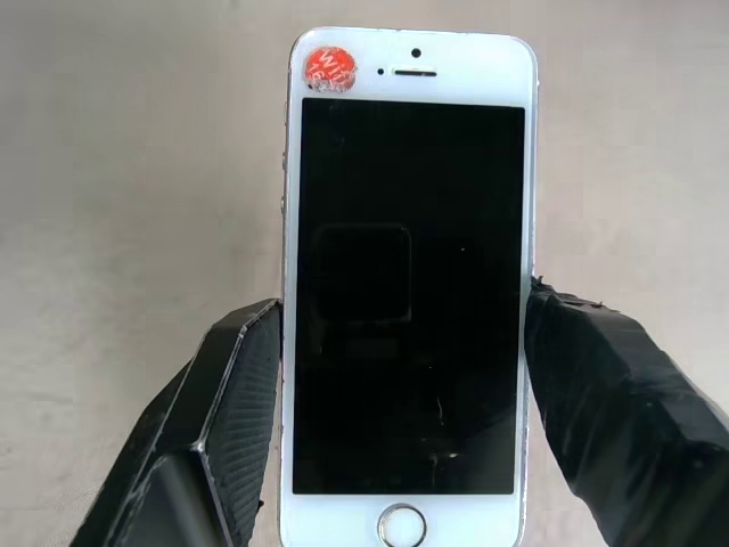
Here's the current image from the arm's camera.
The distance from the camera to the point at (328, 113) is 10 centimeters.
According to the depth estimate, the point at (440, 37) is 10 centimeters from the camera.
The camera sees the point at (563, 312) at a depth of 8 centimeters.
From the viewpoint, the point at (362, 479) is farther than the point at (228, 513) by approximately 3 centimeters.
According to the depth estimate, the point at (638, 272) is 14 centimeters from the camera.
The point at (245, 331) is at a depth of 8 centimeters.
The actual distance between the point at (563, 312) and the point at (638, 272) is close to 8 centimeters.
